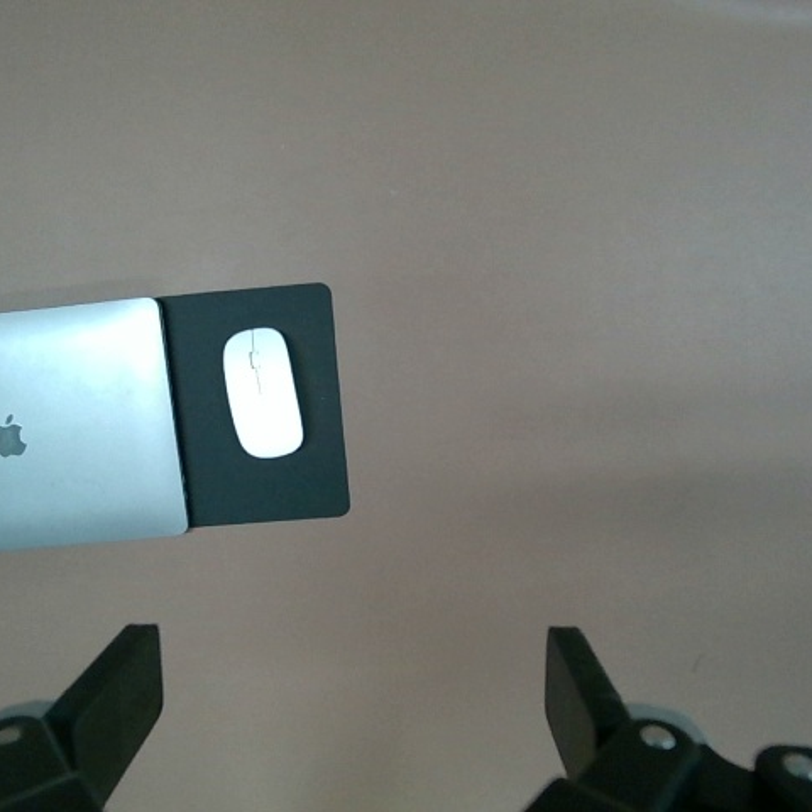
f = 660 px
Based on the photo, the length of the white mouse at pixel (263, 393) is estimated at 112 mm.
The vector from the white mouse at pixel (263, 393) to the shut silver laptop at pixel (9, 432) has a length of 231 mm.
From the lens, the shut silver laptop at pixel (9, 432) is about 579 mm away.
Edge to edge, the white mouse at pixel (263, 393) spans 58 mm.
